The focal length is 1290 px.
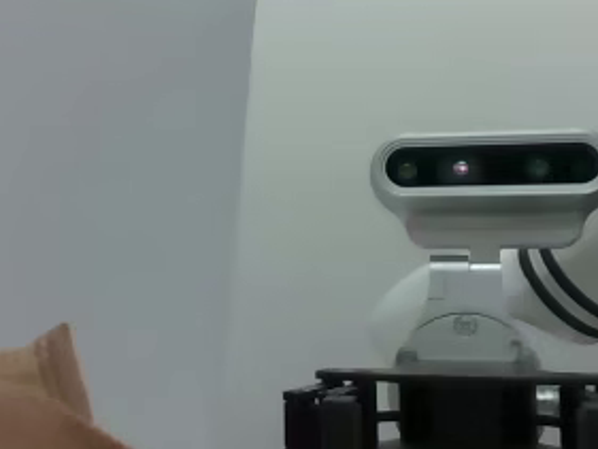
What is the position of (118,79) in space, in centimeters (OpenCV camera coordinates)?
(-11.7, -9.4, 82.9)

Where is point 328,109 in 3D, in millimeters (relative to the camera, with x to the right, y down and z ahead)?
(42, -163, 1840)

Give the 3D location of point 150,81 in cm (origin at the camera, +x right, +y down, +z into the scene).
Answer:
(-9.6, -9.2, 83.0)

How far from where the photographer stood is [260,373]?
6.090ft

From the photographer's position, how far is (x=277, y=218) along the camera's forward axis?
1.843 m

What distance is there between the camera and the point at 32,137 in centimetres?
82.6

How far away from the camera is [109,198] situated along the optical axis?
0.828 metres

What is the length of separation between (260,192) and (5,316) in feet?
3.382

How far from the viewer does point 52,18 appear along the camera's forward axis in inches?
32.55

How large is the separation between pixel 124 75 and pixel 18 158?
0.287 ft

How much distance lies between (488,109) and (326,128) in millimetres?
228

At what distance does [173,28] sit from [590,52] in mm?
1144

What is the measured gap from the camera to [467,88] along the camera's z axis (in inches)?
72.90

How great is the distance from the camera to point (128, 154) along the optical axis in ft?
2.720

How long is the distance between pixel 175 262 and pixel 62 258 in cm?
7.3

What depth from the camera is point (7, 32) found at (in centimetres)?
82.6

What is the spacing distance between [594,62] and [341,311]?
498 millimetres

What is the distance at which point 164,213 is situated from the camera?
83.0 cm
